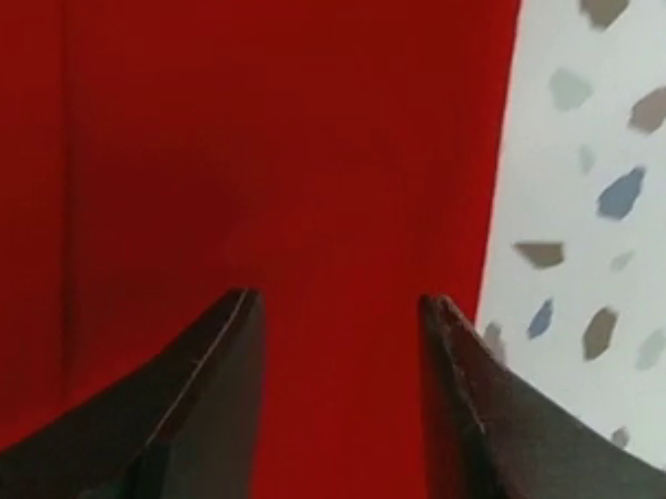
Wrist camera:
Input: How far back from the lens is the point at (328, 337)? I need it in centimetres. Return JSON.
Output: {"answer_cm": 17.8}
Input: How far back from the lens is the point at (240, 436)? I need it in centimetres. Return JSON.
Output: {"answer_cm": 12.2}
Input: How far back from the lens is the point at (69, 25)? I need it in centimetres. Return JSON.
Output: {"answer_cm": 12.6}
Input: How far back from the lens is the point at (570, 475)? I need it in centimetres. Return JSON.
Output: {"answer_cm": 7.4}
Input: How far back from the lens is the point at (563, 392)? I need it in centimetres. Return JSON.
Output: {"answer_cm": 25.1}
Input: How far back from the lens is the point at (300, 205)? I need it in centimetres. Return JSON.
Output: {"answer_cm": 15.8}
